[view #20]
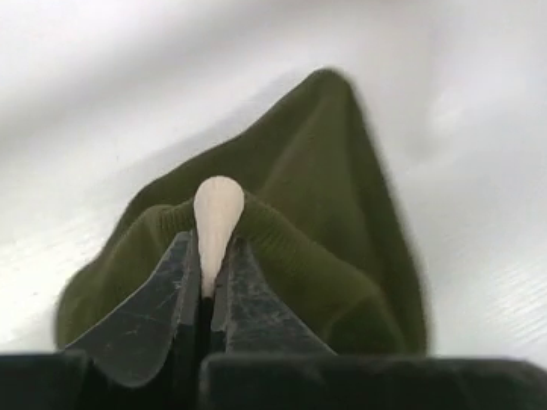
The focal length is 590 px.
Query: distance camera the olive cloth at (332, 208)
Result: 286 millimetres
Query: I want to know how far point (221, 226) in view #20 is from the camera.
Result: 129 millimetres
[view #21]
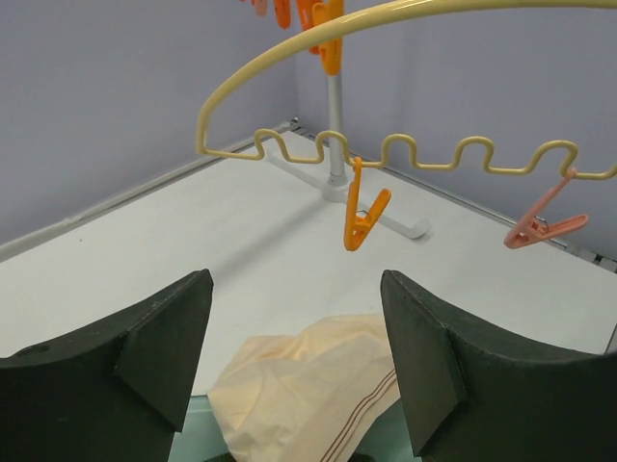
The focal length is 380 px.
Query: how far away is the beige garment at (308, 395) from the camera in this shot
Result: 320 millimetres
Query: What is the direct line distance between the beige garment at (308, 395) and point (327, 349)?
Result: 104 millimetres
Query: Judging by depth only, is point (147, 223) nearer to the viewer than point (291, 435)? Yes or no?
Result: no
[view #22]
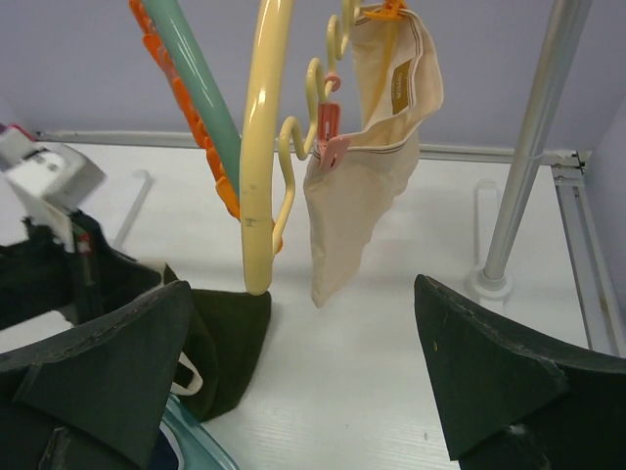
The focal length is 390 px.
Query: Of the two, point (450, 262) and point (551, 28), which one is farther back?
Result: point (450, 262)
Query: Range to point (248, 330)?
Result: 522 millimetres
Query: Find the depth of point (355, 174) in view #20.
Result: 303 millimetres
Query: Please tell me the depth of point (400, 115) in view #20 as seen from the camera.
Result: 321 millimetres
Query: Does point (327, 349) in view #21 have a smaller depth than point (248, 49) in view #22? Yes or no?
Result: yes
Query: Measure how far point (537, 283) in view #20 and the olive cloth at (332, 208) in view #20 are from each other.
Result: 123 millimetres
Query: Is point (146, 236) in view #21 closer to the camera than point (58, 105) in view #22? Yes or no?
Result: yes
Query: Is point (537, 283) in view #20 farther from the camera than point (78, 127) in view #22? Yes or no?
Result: no
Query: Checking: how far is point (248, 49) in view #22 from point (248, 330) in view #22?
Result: 452 millimetres
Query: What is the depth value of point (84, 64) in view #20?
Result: 303 millimetres
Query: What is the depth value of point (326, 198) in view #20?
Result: 287 millimetres
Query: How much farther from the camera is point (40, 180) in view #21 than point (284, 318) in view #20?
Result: 505 millimetres
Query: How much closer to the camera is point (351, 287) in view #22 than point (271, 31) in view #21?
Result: 217 millimetres
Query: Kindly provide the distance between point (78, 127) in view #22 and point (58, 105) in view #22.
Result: 60 millimetres
